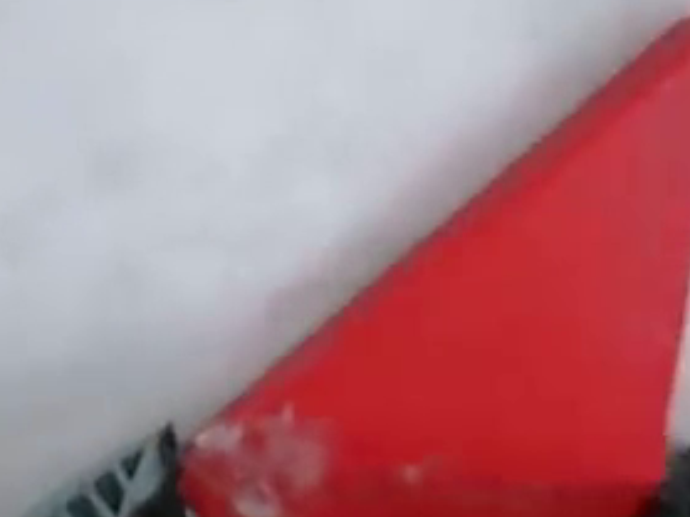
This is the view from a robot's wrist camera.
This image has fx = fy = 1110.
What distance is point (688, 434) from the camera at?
Its depth is about 117 mm.
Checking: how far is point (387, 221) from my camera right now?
Looks like 110 mm.
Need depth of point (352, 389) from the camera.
108 mm or so.
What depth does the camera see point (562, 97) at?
It's roughly 107 mm from the lens.
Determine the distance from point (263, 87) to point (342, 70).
Somewhere around 8 mm.
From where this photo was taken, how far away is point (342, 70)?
Estimated at 106 mm.
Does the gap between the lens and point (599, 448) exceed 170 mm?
no
